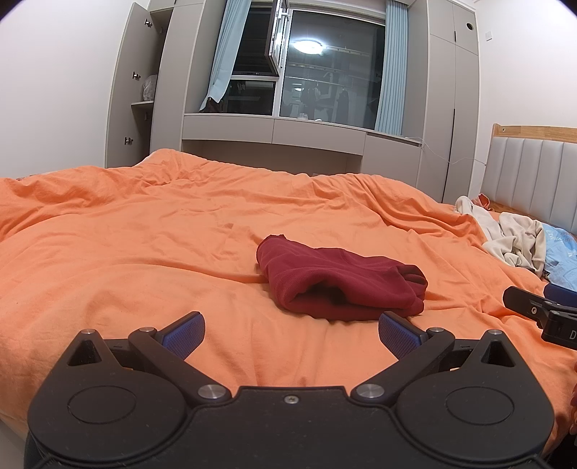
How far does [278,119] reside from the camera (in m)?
1.788

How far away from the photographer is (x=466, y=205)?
105.6 cm

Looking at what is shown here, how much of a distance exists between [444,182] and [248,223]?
188.8cm

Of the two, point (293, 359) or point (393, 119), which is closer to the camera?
point (293, 359)

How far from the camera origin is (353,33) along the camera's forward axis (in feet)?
7.136

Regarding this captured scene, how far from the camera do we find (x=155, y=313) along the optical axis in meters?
0.203

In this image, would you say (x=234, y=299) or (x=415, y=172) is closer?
(x=234, y=299)

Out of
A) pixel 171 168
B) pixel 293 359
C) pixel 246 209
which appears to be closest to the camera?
pixel 293 359

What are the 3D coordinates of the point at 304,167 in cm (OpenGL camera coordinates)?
(9.4, 64.4, -205.5)

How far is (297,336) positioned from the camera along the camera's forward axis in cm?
25.3

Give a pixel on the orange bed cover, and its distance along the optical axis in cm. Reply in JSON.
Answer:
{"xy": [144, 245], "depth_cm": 50.8}

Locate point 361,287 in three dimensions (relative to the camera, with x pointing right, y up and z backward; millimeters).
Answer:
(79, -43, -303)

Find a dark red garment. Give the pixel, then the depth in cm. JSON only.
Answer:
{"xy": [339, 284], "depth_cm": 29.8}

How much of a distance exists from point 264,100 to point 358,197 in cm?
194.0

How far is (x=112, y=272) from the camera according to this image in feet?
0.765

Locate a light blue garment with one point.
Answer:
(562, 260)

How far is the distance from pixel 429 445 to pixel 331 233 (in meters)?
0.724

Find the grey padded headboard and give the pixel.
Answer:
(533,180)

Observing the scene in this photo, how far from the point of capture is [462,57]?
153.2 cm

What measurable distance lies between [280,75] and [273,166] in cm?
104.6

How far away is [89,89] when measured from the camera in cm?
118.9
